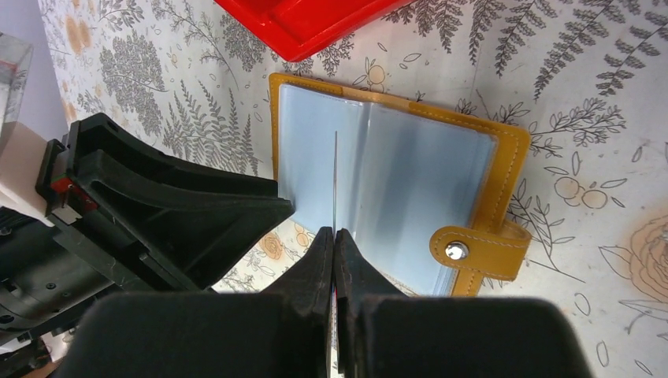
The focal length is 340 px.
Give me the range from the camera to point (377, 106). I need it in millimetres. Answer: 177 mm
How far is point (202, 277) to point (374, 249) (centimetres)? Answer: 10.9 cm
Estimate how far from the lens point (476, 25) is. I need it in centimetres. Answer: 14.6 cm
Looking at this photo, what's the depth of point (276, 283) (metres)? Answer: 0.086 m
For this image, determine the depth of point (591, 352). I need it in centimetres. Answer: 15.5 cm
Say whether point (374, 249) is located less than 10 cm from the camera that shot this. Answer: nope
